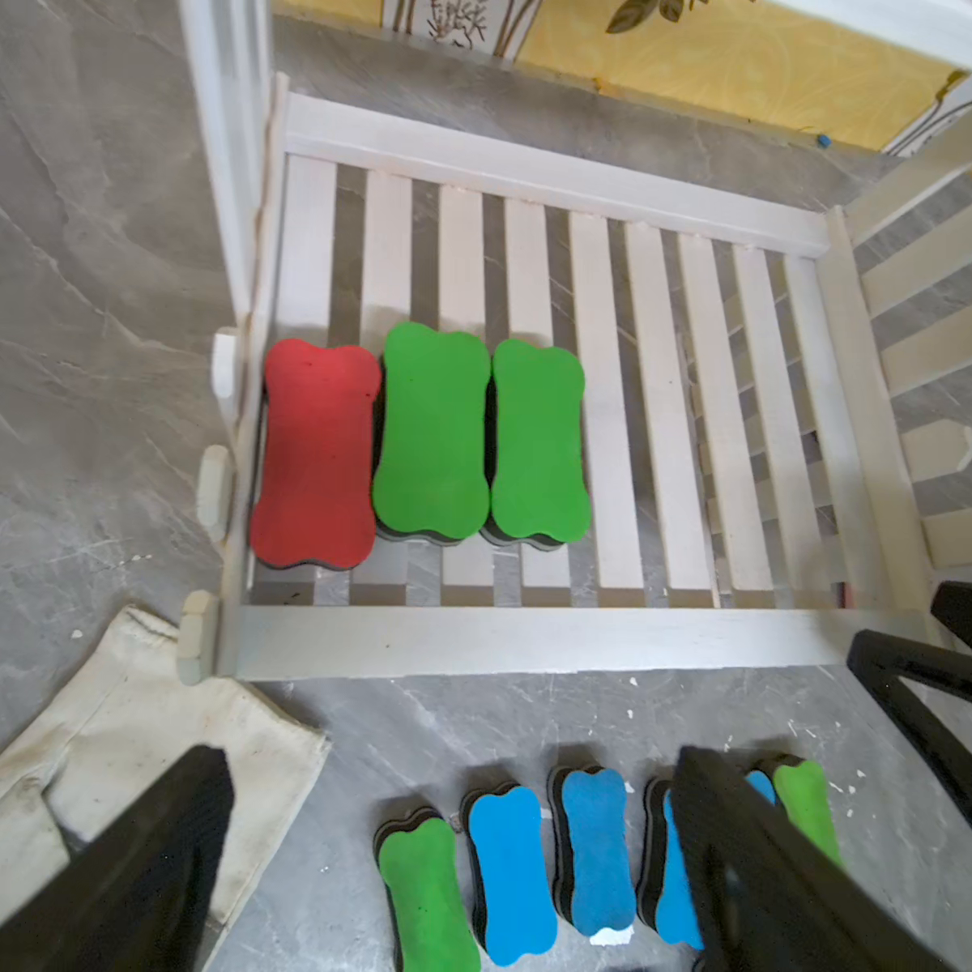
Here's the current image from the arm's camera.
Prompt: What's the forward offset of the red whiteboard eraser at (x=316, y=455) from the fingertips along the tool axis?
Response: Approximately 9.1 cm.

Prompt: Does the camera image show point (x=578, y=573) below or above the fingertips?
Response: Above.

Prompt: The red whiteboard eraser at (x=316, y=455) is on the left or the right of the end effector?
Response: Left.

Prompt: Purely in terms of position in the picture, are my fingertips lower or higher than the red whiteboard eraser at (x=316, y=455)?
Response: Lower.

